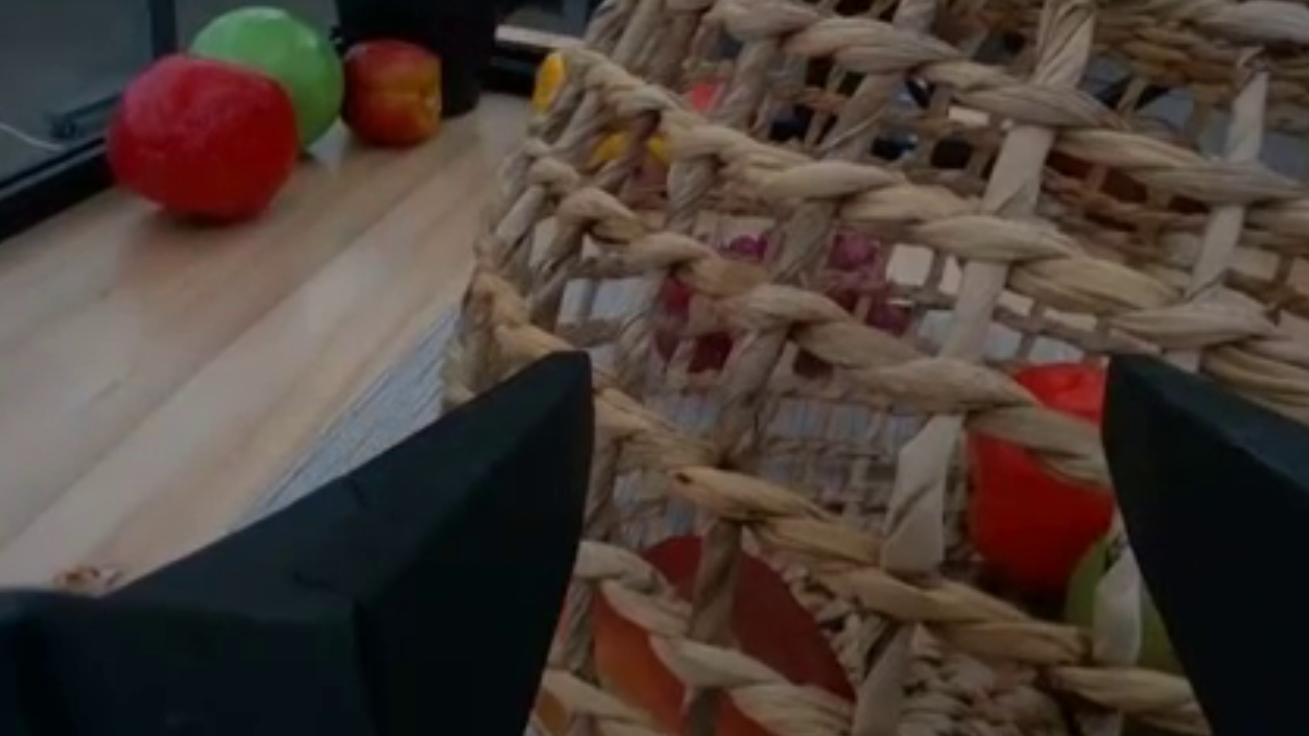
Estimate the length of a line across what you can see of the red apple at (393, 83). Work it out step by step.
Physical span ~ 6.4 cm
Endpoints: (393, 42), (393, 145)
Span in the image = 145 - 42 = 103 px
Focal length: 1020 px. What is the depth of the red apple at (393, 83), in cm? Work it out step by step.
Depth = focal length * physical span / span in the image = 1020 * 6.4 / 103 = 63.4 cm
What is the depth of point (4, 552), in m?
0.301
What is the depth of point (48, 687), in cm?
3.6
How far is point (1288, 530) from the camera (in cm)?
7.5
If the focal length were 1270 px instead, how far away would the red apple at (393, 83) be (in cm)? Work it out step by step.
Depth = focal length * physical span / span in the image = 1270 * 6.4 / 103 = 78.9 cm
